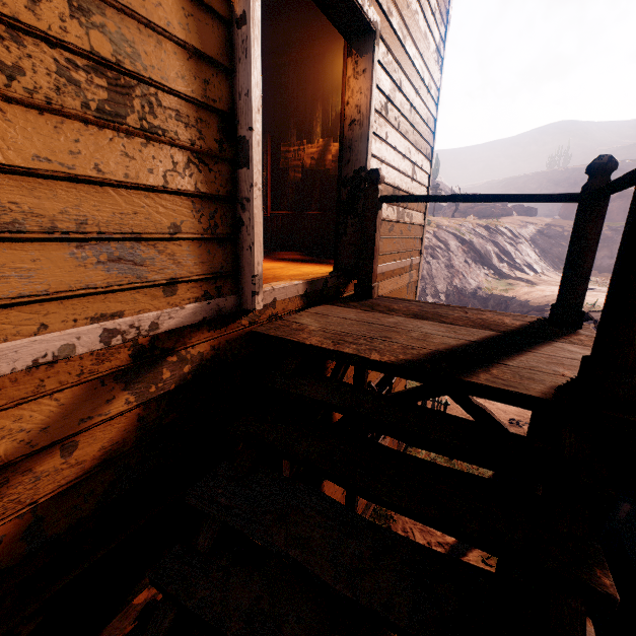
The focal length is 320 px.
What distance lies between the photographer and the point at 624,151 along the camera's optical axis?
7261 cm

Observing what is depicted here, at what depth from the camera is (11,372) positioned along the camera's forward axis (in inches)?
44.8

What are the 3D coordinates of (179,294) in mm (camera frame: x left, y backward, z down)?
(714, -1674, -121)

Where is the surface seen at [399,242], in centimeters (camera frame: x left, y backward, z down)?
(-120, -480, -112)

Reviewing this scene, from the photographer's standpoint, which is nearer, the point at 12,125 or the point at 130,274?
the point at 12,125

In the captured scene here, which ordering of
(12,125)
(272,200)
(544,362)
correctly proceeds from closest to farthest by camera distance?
(12,125) → (544,362) → (272,200)

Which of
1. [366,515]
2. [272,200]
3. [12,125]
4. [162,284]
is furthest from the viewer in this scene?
[272,200]

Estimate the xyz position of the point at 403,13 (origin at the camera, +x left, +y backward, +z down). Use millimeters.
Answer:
(-936, -3535, -3340)

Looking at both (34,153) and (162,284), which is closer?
(34,153)

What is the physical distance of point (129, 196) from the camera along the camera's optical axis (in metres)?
1.39

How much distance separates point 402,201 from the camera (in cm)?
285

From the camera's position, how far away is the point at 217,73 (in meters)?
1.66

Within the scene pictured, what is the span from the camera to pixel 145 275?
1492 millimetres

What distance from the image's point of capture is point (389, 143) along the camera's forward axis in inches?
149

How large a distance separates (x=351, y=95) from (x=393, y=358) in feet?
8.75

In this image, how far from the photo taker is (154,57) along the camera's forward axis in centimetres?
137

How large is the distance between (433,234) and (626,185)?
26996 millimetres

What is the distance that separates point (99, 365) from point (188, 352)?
0.46m

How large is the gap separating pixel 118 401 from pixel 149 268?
2.03ft

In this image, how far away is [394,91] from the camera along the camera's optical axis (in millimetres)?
3698

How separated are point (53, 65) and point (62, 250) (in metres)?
0.61

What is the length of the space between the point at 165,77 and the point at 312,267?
122 inches
